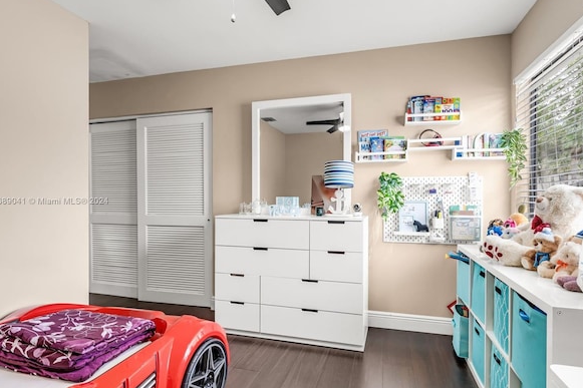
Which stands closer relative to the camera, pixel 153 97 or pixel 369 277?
pixel 369 277

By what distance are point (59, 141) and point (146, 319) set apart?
151 centimetres

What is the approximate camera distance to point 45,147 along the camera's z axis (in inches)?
82.2

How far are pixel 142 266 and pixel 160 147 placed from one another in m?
1.36

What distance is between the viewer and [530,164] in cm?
221

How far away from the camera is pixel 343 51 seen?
274 cm

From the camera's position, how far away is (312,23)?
2320 millimetres

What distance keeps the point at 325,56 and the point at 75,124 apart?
2.15 meters

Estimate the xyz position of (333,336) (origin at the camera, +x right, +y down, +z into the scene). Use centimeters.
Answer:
(33, 111, 228)

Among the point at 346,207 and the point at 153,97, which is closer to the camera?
the point at 346,207

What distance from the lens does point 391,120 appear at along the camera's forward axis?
2638 mm

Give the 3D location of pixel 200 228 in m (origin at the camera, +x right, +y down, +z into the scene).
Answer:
(-0.99, 0.37, 3.25)

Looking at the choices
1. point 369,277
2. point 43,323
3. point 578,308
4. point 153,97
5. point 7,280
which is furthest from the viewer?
point 153,97

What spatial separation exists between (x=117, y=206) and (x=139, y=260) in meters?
0.73

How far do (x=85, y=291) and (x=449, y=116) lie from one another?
324 centimetres

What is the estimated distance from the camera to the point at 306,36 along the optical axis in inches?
98.7

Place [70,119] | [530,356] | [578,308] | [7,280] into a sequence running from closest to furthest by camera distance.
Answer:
1. [578,308]
2. [530,356]
3. [7,280]
4. [70,119]

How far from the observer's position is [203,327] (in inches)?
60.0

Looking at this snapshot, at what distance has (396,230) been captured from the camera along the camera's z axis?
8.56 feet

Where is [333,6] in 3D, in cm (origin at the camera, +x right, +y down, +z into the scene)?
(30, -132, 211)

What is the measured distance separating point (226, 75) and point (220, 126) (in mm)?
525

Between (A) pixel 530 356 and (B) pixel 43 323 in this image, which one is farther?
(B) pixel 43 323

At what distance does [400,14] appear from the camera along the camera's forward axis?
218cm
